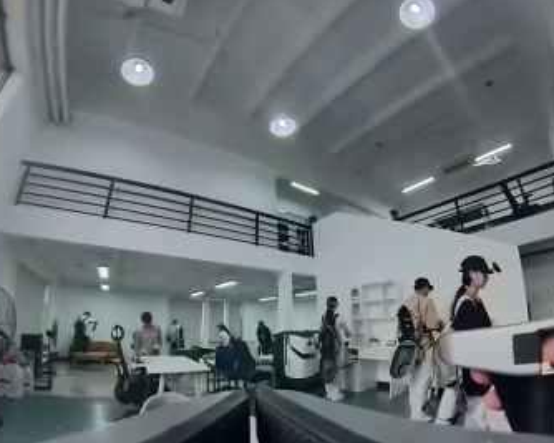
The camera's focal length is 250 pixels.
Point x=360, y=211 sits 7.74 m from the camera.
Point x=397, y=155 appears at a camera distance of 6.77 m.
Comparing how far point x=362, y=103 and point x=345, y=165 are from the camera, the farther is point x=345, y=165.
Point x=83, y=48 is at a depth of 3.36 m.
